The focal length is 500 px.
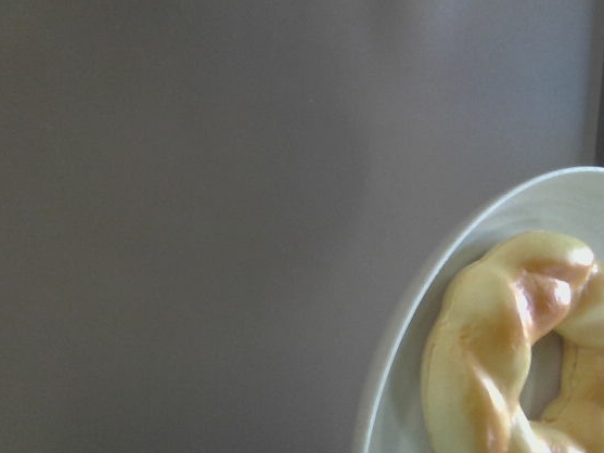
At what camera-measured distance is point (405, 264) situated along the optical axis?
1.202ft

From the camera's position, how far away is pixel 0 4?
282 mm

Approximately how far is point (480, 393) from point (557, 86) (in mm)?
339

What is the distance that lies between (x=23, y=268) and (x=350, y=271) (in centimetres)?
20.2

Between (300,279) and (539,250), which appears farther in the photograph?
(300,279)

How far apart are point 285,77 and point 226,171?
75mm

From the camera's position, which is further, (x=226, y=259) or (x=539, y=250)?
(x=226, y=259)

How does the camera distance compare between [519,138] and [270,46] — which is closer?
[270,46]

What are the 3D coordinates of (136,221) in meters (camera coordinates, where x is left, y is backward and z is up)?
(0.100, -0.308, 0.003)

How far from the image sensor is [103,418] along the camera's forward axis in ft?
1.002

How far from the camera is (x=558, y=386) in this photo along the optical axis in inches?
7.78

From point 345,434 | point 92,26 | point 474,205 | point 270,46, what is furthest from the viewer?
point 474,205

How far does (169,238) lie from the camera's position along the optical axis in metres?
0.315

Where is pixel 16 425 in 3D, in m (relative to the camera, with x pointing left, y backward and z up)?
(0.162, -0.292, -0.113)

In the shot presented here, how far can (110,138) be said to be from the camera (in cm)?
30.2

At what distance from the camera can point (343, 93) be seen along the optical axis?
1.141ft

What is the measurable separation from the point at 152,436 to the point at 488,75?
34.9 cm

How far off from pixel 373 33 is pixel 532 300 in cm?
24.7

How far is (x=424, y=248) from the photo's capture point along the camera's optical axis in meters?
0.371

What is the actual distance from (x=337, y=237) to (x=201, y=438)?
0.157 m

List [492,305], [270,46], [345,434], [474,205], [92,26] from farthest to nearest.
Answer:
[474,205]
[345,434]
[270,46]
[92,26]
[492,305]

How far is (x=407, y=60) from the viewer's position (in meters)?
0.363

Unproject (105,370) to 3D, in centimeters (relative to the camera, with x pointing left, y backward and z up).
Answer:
(11.7, -30.5, -8.6)
